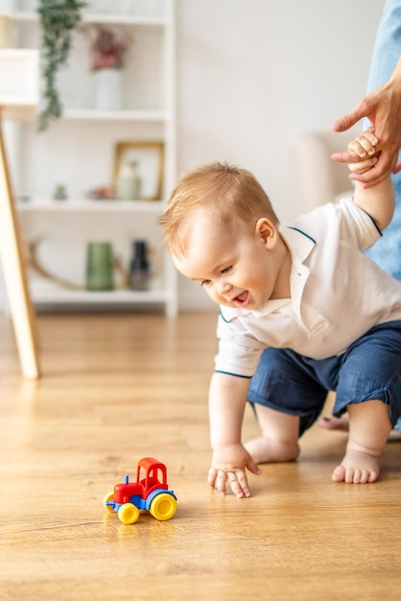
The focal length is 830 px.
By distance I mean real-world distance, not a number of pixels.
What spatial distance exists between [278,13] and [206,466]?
2756 mm

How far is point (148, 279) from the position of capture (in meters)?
3.36

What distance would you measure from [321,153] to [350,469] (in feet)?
6.63

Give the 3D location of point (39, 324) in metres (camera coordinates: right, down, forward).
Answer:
(-0.57, 0.09, 2.93)

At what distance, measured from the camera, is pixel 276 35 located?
3535 millimetres

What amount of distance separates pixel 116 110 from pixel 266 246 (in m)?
2.38

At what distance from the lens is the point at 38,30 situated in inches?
133

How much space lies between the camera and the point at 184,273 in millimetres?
1052

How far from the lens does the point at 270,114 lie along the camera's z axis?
356cm

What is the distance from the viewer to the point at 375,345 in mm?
1165

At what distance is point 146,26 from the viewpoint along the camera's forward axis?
3.41 meters

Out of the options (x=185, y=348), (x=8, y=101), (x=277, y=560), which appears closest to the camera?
(x=277, y=560)

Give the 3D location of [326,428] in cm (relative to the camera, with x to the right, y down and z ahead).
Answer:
(22, 22, 144)

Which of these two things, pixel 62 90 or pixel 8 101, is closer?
pixel 8 101

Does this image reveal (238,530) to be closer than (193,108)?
Yes

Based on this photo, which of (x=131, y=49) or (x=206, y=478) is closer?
(x=206, y=478)

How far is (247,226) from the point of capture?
3.45 feet

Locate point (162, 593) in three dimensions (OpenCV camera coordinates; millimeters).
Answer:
(-35, 271, 768)

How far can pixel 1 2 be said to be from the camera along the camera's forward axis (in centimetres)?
334

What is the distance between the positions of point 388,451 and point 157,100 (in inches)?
98.1

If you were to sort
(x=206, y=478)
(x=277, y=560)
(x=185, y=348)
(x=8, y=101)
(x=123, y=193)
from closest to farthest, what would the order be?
(x=277, y=560) < (x=206, y=478) < (x=8, y=101) < (x=185, y=348) < (x=123, y=193)

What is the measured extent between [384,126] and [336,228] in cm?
15

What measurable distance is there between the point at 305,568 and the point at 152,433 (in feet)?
2.00
